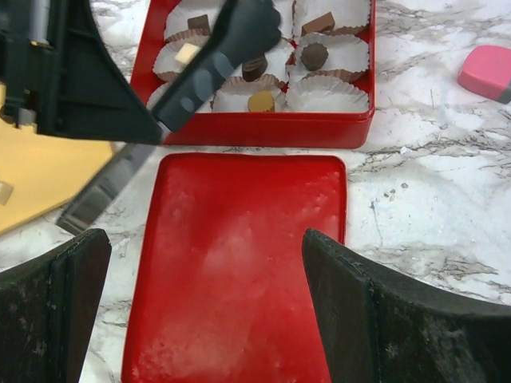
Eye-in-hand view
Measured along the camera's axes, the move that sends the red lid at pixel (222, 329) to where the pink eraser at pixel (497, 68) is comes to 26 cm right, 25 cm up and 1 cm back.
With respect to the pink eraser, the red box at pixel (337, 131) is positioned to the left in the frame.
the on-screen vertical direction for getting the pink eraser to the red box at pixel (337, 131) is down
